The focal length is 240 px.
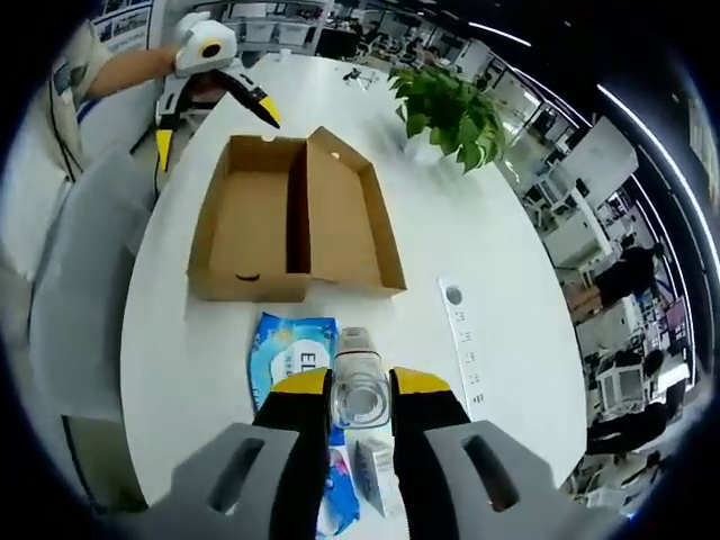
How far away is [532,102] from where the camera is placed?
3418mm

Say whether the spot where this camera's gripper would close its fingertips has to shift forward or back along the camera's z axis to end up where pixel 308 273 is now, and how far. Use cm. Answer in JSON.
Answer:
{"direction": "forward", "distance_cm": 14.2}

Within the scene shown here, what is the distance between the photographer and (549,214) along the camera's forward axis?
2322 mm

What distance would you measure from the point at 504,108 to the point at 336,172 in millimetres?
6394

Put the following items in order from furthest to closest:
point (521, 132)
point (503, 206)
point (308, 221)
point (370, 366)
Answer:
point (521, 132)
point (503, 206)
point (308, 221)
point (370, 366)

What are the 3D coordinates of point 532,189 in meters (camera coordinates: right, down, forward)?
(2.457, -1.095, 2.613)

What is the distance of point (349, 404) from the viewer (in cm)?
9.5

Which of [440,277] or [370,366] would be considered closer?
[370,366]

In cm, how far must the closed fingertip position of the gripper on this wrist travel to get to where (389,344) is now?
23.9

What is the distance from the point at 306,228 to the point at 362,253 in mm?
111

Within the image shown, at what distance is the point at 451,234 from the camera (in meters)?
0.54

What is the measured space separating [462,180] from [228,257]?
0.71 meters

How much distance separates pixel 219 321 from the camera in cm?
28.7

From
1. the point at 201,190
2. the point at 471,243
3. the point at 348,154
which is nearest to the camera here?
the point at 201,190

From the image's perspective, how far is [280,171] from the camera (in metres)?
0.45

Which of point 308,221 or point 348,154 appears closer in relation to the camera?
point 308,221

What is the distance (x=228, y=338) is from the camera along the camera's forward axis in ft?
0.92

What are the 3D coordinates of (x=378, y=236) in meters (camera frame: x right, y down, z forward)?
(0.032, -0.053, 0.424)

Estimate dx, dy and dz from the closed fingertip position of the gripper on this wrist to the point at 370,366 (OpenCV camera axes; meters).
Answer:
(-0.006, -0.004, -0.013)

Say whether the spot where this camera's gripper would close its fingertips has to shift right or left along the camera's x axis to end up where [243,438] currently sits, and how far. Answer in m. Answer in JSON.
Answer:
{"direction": "left", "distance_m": 0.045}

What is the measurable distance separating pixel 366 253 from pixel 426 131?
41.8cm

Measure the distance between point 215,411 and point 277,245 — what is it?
0.27 m

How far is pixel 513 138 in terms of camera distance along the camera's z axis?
12.995 feet

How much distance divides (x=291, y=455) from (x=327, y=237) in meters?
0.30

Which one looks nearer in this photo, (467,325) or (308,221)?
(308,221)

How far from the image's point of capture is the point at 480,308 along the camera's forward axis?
1.487 ft

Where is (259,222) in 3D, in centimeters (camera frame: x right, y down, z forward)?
(-17.7, -7.6, 38.1)
